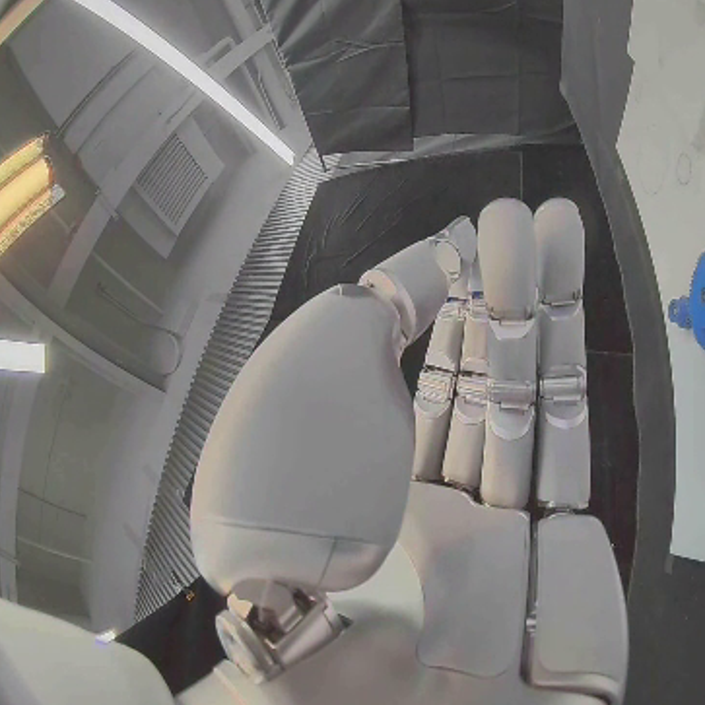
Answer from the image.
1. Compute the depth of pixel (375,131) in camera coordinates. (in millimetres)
1151 mm.
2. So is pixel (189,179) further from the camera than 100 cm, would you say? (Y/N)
Y.
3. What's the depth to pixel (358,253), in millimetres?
1056 mm.
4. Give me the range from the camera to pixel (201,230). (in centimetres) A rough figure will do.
174 cm.
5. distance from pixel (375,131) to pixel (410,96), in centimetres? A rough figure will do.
24 cm.
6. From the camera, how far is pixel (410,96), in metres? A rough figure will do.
0.95 m.
